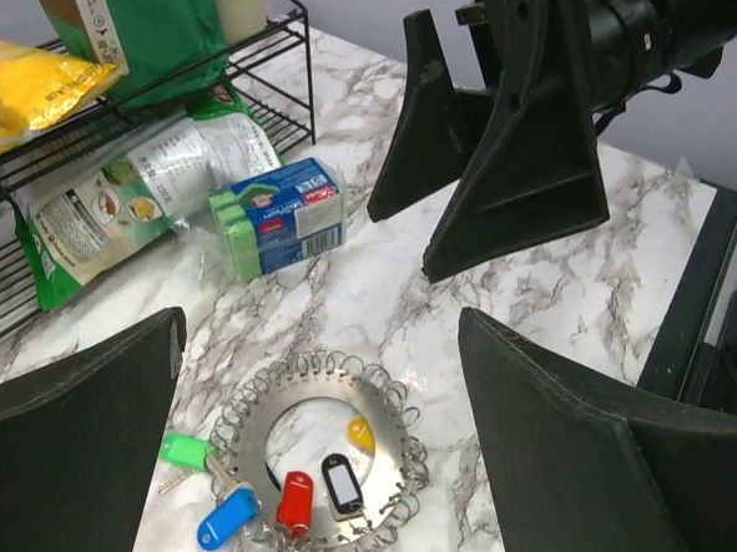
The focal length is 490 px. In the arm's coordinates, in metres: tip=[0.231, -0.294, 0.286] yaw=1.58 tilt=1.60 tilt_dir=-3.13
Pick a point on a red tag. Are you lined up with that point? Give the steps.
Red tag: pixel (294, 511)
Where the gripper would land if lowered vertically: (328, 529)
Offset right in the picture ≈ -0.024 m
Offset up in the picture ≈ 0.007 m
Picture right, in the arm's axes = (cos(yaw), sin(yaw)) = (cos(1.58), sin(1.58)) = (-0.009, 1.000)
Picture up, in the arm's axes = (-sin(yaw), cos(yaw)) = (-1.000, -0.009)
Move = offset right * picture right + offset up * picture up = -0.024 * (-0.009, 1.000) + 0.007 * (-1.000, -0.009) = (-0.007, -0.024) m
Goal = tip + move = (0.231, -0.294) + (-0.007, -0.024) = (0.224, -0.318) m
Length of the move = sqrt((-0.007)^2 + (-0.024)^2) = 0.025 m
Lined up (within 0.02 m)? 0.025 >= 0.02, so no
